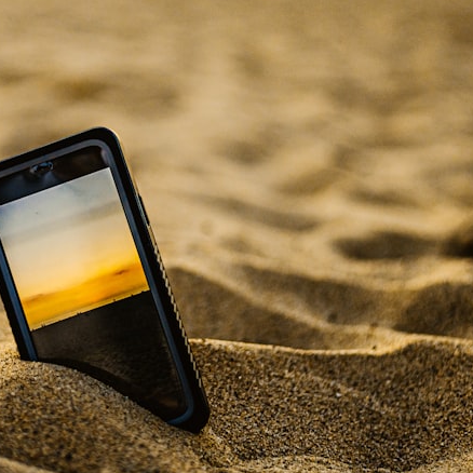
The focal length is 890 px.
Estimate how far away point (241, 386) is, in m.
0.47
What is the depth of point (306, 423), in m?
0.45
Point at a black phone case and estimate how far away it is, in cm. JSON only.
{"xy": [146, 251], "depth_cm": 42.6}
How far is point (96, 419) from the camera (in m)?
0.39
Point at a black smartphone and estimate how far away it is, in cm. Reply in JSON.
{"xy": [88, 272], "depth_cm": 43.4}
